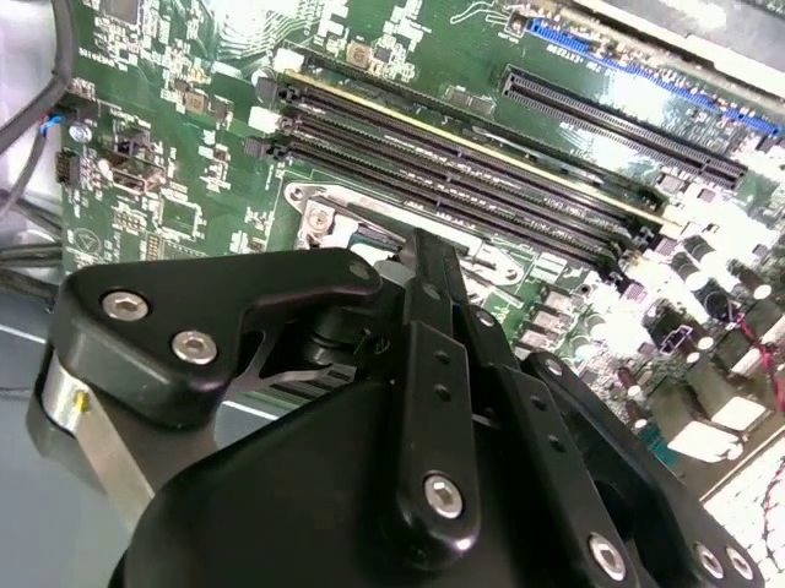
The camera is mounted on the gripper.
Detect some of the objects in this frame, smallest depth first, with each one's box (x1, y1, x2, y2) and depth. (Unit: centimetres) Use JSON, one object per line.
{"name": "black cable", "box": [0, 0, 77, 154], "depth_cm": 16.7}
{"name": "green motherboard", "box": [58, 0, 785, 424], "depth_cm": 18.0}
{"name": "red wire", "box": [738, 315, 785, 412], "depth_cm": 18.0}
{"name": "black cable", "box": [0, 190, 63, 239], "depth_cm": 22.8}
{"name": "black cable", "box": [0, 243, 61, 262], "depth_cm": 23.5}
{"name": "black cable", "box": [0, 257, 63, 268], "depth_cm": 23.7}

